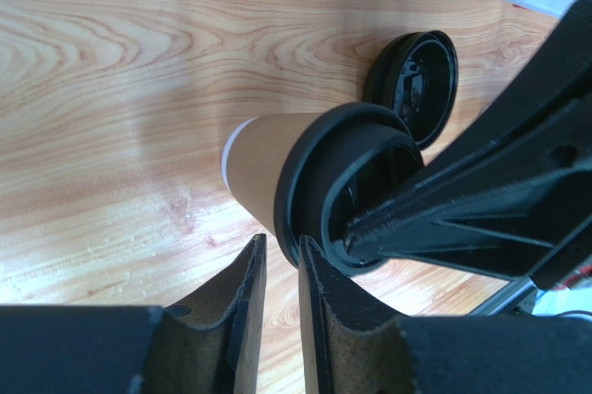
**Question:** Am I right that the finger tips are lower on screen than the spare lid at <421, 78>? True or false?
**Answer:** True.

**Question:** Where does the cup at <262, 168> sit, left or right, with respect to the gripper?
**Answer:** Going by the photo, left.

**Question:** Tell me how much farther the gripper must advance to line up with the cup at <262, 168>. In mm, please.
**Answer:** Close to 46mm.

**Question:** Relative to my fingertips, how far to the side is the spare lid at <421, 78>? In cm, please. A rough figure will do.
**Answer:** Something like 11cm right.

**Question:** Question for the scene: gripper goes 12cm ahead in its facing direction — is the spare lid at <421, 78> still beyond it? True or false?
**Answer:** true

